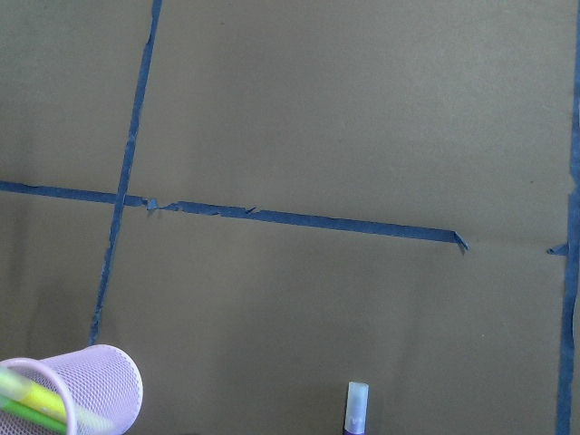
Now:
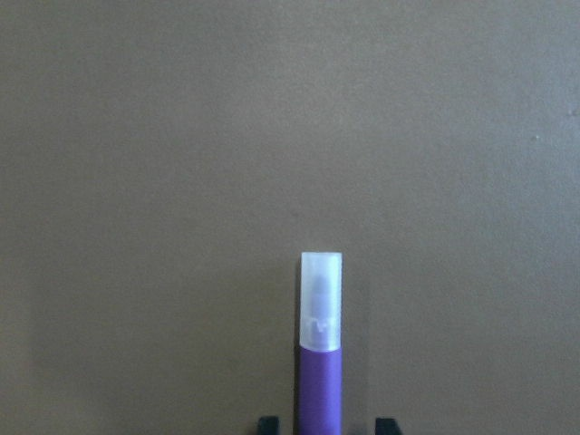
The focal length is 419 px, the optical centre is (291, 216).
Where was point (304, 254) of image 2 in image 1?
[350, 382]
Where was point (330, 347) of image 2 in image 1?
[358, 432]
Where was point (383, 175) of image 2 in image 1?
[394, 347]
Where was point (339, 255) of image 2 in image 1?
[367, 386]
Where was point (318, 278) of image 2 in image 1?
[355, 397]
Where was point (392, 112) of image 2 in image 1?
[402, 315]
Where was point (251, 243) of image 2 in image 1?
[326, 373]
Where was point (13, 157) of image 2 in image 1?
[227, 320]
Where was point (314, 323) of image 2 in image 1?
[351, 419]
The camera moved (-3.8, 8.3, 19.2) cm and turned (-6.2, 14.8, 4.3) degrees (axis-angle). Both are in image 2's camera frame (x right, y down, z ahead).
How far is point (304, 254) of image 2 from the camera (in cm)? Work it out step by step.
Match in image 1: (350, 382)
Lens distortion: small
Corrected for the turn = (350, 382) rotated by (6.2, -14.8, -4.3) degrees = (251, 330)
Shift in y = 330 - 254 = 76 px
Pixels from centre = 330 - 216 = 114 px
Depth = (focal length × move down - pixels from centre × move ahead) / shift = (419 × 8.3 - 114 × 19.2) / 76 = (3477.7 - 2188.8) / 76 = 1288.9 / 76 = 17.0 cm
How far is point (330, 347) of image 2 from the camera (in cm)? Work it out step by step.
Match in image 1: (358, 432)
Lens distortion: small
Corrected for the turn = (358, 432) rotated by (6.2, -14.8, -4.3) degrees = (262, 374)
Shift in x = 262 - 330 = -68 px
Pixels from centre = 262 - 291 = -29 px
Depth = (focal length × move right - pixels from centre × move ahead) / shift = (419 × (-3.8) - (-29) × 19.2) / (-68) = (-1592.2 - (-556.8)) / (-68) = -1035.4 / (-68) = 15.2 cm
